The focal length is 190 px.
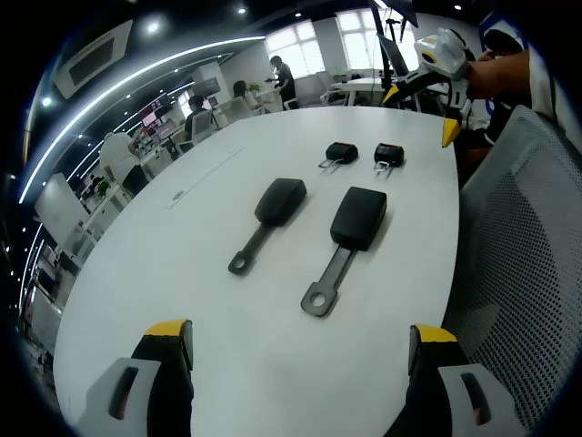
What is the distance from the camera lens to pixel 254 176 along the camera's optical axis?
36.0cm

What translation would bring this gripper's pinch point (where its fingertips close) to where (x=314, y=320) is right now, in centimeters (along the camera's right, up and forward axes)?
(1.1, -2.1, 4.4)

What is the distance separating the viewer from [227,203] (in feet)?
1.03

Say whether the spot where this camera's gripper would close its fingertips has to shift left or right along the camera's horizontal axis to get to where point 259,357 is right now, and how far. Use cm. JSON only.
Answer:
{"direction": "left", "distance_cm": 3.8}

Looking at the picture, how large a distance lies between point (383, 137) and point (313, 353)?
1.414 feet

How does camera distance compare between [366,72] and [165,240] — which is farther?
[366,72]

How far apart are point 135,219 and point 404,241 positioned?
61.3 centimetres

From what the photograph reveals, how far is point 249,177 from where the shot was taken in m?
0.36

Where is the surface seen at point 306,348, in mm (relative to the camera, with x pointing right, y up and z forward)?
(7, -100, 142)

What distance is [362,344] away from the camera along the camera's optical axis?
0.13 m

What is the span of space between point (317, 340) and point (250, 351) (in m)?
0.06

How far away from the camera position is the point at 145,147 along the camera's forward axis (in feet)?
8.26

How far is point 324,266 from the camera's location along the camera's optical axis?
0.640ft

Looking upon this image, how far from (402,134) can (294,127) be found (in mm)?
314

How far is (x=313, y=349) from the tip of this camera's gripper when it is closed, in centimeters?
4.9

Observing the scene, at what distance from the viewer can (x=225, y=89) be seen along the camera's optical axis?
3256 millimetres

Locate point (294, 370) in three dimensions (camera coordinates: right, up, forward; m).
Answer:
(-0.004, -0.116, 0.130)

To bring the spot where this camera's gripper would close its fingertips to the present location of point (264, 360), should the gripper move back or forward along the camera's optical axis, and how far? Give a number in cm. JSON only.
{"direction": "forward", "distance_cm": 2.4}

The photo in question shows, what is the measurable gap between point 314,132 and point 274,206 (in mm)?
322

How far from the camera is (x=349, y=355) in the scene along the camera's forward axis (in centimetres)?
13.0

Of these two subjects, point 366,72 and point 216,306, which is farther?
point 366,72

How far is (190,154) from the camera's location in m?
0.66

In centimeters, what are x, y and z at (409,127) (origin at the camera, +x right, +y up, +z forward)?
(29.4, 27.2, 39.5)

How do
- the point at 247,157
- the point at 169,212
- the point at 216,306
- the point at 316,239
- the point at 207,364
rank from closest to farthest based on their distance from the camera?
the point at 207,364 < the point at 216,306 < the point at 316,239 < the point at 169,212 < the point at 247,157

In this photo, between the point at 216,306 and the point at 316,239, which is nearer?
the point at 216,306

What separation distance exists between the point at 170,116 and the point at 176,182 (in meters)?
4.52

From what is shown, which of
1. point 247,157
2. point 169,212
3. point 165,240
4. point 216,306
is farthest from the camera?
point 247,157
